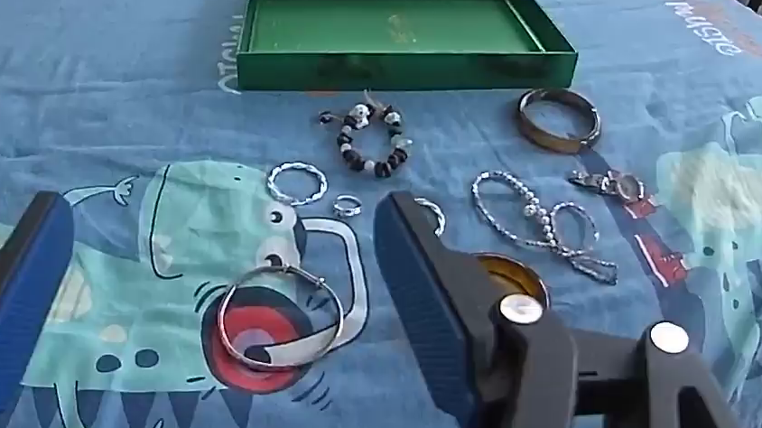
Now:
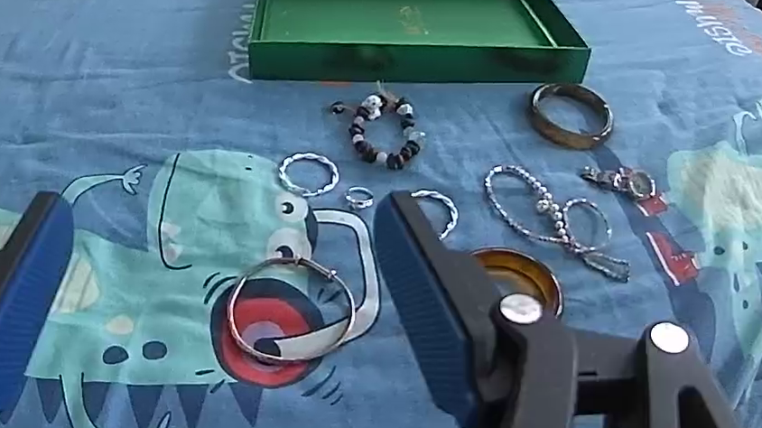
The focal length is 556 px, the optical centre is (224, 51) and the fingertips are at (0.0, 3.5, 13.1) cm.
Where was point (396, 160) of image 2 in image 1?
[384, 168]
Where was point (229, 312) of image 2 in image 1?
[219, 320]
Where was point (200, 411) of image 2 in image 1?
[192, 417]
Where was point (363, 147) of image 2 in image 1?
[351, 156]
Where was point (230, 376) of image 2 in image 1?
[221, 382]
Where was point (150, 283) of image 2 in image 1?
[142, 292]
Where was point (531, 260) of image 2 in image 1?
[518, 265]
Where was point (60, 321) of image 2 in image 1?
[54, 330]
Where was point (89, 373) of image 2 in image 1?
[83, 381]
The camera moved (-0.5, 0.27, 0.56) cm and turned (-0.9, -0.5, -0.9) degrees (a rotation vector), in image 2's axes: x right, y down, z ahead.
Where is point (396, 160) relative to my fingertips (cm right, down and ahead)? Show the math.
In image 1: (384, 168)
Lens distortion: small
Without the rotation = (384, 168) rotated by (0.9, 0.5, 0.9) degrees = (387, 162)
Shift in x = 387 − 396 = -9 px, too small to triangulate
Depth ≈ 35.8 cm
Right of the camera ≈ 11.6 cm
Down from the camera ≈ 7.3 cm
From the fingertips = (right, down, depth) − fingertips = (11.6, 7.3, 35.8) − (0.0, 3.5, 13.1) = (11.6, 3.8, 22.7) cm
If I closed now, would that point be between the fingertips? no
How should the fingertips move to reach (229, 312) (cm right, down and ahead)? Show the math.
In image 1: (219, 320)
Lens distortion: too large to triangulate
Depth ≈ 28.2 cm
Right of the camera ≈ 0.3 cm
Down from the camera ≈ 14.3 cm
From the fingertips = (right, down, depth) − fingertips = (0.3, 14.3, 28.2) − (0.0, 3.5, 13.1) = (0.3, 10.8, 15.1) cm
If I closed now, would that point be between the fingertips? no
